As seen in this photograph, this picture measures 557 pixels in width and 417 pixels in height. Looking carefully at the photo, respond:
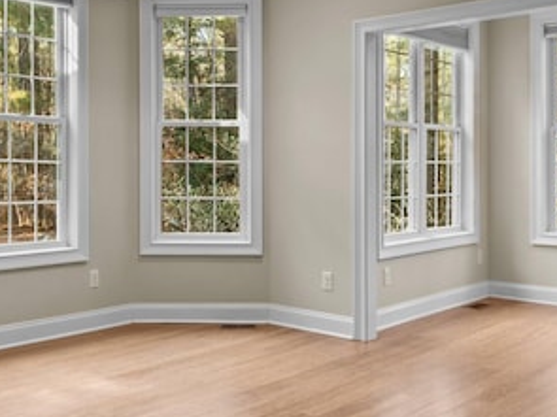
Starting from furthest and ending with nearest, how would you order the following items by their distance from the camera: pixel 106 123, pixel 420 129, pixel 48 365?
pixel 420 129, pixel 106 123, pixel 48 365

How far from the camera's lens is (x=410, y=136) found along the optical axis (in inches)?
261

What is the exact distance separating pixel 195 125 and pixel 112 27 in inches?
38.0

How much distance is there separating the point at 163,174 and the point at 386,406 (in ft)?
8.67

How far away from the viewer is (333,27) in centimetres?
548

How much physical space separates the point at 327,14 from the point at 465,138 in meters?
2.27

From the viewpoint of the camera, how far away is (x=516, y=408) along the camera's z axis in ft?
13.3

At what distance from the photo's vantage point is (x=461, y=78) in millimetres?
7174

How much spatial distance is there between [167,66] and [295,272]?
72.5 inches

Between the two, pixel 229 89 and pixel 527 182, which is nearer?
pixel 229 89

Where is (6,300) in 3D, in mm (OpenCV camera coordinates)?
(-1796, 614, 4960)

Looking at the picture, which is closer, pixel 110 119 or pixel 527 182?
pixel 110 119

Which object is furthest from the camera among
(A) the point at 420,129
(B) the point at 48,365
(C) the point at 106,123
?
(A) the point at 420,129

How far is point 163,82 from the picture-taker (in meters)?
5.80

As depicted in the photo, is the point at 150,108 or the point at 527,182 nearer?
the point at 150,108

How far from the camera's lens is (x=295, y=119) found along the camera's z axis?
5730 mm

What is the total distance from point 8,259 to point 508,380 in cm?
315

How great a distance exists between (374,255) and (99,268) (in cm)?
198

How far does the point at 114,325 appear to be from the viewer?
5.65 m

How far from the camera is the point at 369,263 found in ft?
18.1

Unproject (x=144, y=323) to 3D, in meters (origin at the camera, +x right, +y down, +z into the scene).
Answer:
(-1.01, 0.86, 5.76)

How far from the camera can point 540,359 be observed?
508cm

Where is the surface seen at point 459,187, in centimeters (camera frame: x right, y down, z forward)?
(162, -20, 722)
